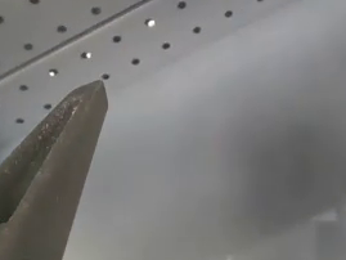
**What is the distance between the camera and the spot at (199, 169), in inches? Answer in JSON.**
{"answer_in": 10.1}

**How far into the scene is the spot at (175, 243), counting from the camera, in inches? Answer in JSON.**
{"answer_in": 9.4}

**what's the real distance the spot at (306, 117) to the spot at (175, 243)
I need it in inches. Answer in JSON.**
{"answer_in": 4.1}

**How much is the distance from the spot at (262, 16) to the spot at (199, 169), in inches? Answer in JSON.**
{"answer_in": 4.8}

